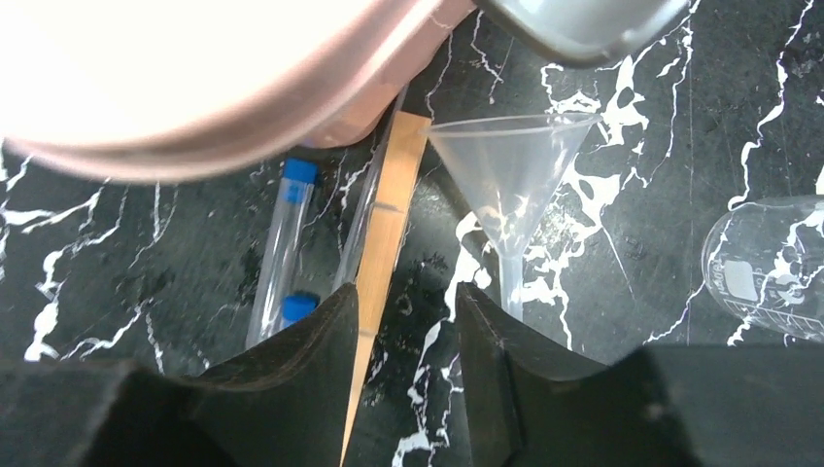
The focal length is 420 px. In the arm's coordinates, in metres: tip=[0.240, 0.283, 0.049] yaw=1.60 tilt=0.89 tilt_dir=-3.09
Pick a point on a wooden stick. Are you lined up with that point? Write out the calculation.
Wooden stick: at (407, 141)
Spot straight below the gripper: (409, 282)
Offset right in the image: about -0.001 m
Offset up in the image: about 0.059 m
Image right, in the arm's axes = (cos(yaw), sin(yaw)) = (cos(1.60), sin(1.60)) = (-0.029, 1.000)
Image up, in the arm's axes = (-sin(yaw), cos(yaw)) = (-1.000, -0.029)
Move = offset right * image right + offset up * image up = -0.001 * (-0.029, 1.000) + 0.059 * (-1.000, -0.029) = (-0.059, -0.003) m
Goal = tip + move = (0.240, 0.283) + (-0.059, -0.003) = (0.181, 0.280) m
Distance to move = sqrt((-0.059)^2 + (-0.003)^2) = 0.059 m
Lined up (within 0.02 m)? 0.059 >= 0.02, so no
